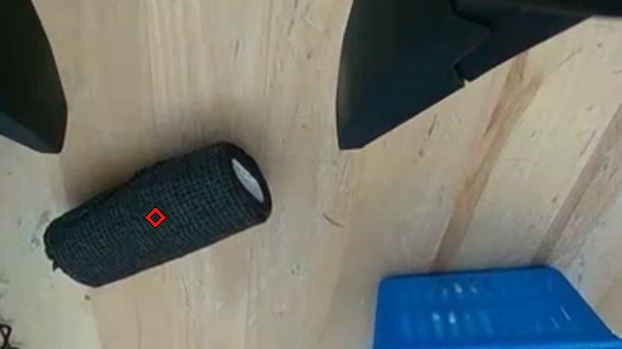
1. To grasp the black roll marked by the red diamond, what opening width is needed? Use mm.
roughly 42 mm
